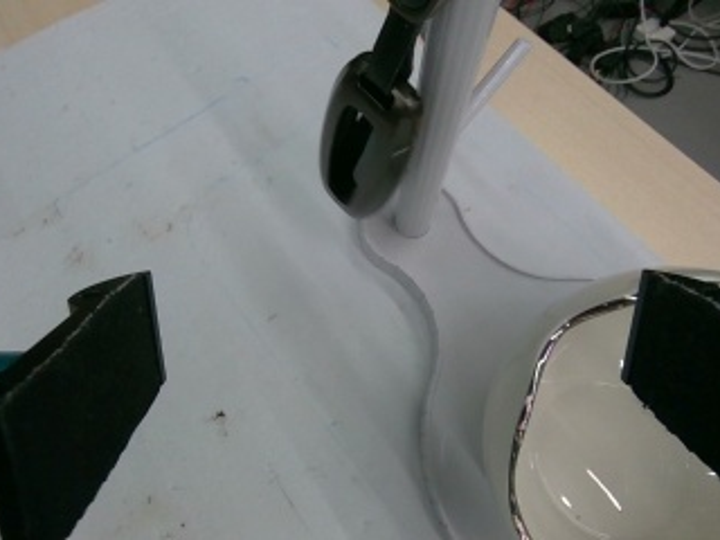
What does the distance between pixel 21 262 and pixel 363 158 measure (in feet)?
0.71

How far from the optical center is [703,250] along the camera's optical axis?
0.29m

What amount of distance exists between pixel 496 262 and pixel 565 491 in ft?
0.38

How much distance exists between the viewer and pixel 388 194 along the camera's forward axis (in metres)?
0.21

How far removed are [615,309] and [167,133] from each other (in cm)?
27.3

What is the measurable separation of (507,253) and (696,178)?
14.5 cm

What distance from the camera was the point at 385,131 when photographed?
18.7 cm

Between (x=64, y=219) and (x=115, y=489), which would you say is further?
(x=64, y=219)

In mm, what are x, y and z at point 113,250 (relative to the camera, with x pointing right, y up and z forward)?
(-144, 11, 279)

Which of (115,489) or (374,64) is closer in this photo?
(374,64)

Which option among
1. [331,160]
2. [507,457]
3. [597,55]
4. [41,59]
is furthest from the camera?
[597,55]

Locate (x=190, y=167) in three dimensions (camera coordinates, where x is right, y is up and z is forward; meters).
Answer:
(-0.106, 0.064, 0.301)

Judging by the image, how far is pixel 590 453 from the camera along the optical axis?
23.1cm

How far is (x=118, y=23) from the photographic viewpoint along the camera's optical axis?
1.135ft

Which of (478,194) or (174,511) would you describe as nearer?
(174,511)

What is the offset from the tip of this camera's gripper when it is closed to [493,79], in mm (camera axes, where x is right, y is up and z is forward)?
(51, 85, 92)

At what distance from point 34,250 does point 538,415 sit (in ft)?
0.95

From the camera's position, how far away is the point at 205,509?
23.0 centimetres

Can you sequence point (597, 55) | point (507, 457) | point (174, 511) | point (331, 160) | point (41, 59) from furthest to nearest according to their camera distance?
1. point (597, 55)
2. point (41, 59)
3. point (174, 511)
4. point (331, 160)
5. point (507, 457)

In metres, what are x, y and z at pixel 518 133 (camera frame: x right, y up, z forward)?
(0.100, 0.086, 0.313)

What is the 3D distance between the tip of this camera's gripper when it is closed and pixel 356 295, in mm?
160

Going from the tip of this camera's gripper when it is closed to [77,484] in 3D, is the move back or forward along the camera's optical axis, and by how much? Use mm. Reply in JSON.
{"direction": "back", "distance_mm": 46}

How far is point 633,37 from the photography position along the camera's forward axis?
1.18 meters

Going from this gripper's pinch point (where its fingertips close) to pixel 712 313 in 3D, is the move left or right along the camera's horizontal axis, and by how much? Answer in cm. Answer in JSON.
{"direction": "right", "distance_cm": 5.0}

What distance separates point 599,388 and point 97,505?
247 millimetres

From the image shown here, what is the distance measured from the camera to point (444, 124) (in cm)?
20.0

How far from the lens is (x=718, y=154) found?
1.09m
